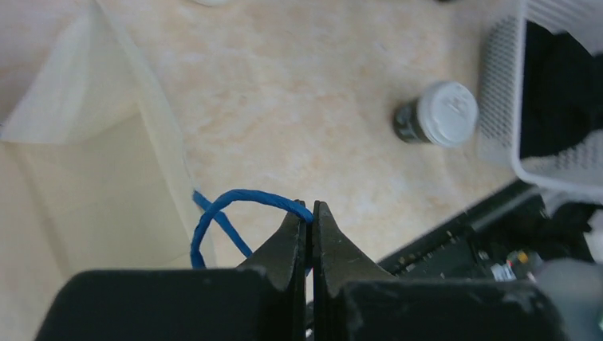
how far away is point [242, 140] from the camera in this shot
Options: 30 inches | 11 inches | 7 inches | 18 inches
18 inches
In terms of distance from the camera, does point [329, 111] exceed point [53, 118]?
Options: No | Yes
Yes
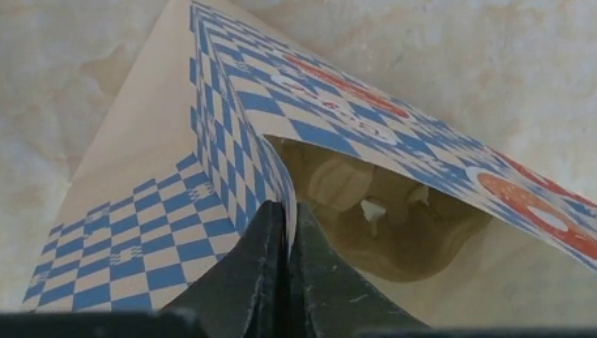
how far away is point [18, 199] from the camera in this shot
Options: 14 inches | 26 inches
14 inches
In terms of distance from the camera, does point [477, 35] exceed point [0, 149]?
Options: No | Yes
Yes
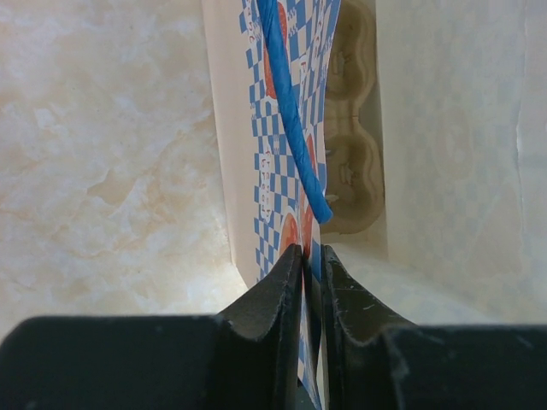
how far away is point [33, 146] from the camera in this shot
Options: 13 inches | 25 inches
13 inches
In terms of distance from the camera, does point [354, 327] exceed point [361, 143]?
Options: Yes | No
No
